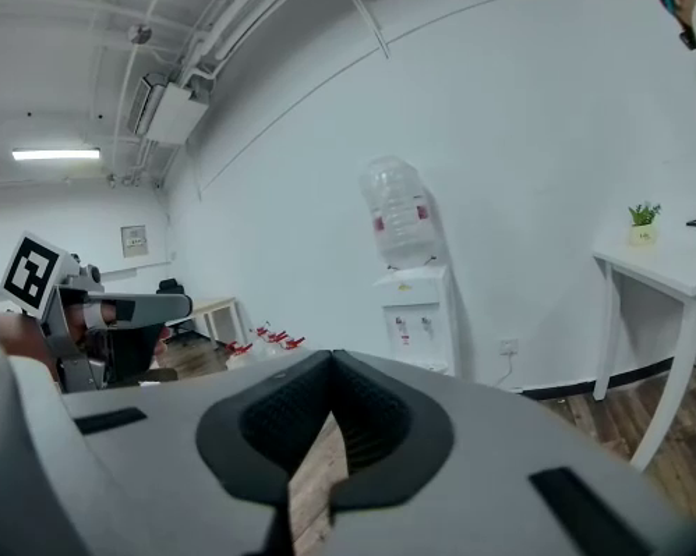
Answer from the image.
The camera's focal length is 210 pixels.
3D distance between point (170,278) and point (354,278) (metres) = 4.05
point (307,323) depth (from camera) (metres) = 1.63
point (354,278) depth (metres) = 1.31
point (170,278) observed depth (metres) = 3.38
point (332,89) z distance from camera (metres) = 1.05
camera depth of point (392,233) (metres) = 0.86
